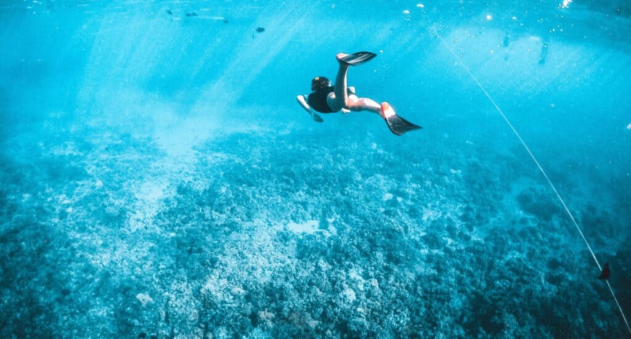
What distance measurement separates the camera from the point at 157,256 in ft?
28.6

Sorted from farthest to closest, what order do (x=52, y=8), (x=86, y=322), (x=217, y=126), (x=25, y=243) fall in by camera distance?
(x=52, y=8), (x=217, y=126), (x=25, y=243), (x=86, y=322)

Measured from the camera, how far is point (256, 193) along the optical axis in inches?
461

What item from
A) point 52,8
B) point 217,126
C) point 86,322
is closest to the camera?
point 86,322

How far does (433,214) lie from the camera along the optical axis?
37.4 feet

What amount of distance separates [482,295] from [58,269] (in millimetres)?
12942

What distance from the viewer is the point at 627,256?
30.8ft

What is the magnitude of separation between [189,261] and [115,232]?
355cm

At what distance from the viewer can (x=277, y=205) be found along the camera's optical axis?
11180mm

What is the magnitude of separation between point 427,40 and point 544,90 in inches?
1158

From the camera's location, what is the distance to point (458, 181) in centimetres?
1348

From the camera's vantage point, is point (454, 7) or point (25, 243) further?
point (454, 7)

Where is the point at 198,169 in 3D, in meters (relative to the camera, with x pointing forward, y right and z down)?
(13.68, -6.14, 0.02)

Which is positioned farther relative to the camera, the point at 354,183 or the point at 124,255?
the point at 354,183

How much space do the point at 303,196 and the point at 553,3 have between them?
813 inches

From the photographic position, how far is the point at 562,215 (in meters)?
11.5

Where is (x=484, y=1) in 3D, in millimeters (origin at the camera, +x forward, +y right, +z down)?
(19266, 12531, -12440)

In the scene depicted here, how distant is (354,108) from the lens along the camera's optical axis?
15.1 ft

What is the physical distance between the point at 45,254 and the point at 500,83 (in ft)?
301

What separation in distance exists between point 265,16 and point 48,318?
3952 cm

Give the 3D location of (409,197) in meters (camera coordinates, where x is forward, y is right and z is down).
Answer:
(12.24, 4.42, 1.32)

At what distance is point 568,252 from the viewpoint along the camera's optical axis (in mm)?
9742

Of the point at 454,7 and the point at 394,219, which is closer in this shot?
the point at 394,219
